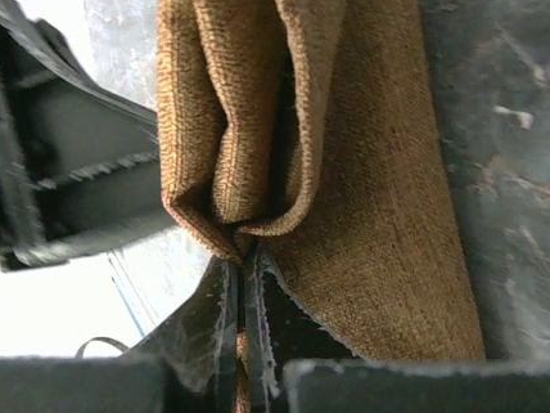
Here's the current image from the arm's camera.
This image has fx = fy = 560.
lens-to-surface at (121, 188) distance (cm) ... 19
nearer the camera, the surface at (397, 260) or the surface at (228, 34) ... surface at (228, 34)
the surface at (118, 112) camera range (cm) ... 20
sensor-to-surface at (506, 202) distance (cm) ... 13
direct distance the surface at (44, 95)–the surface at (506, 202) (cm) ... 16
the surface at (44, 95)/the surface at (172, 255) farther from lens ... surface at (172, 255)
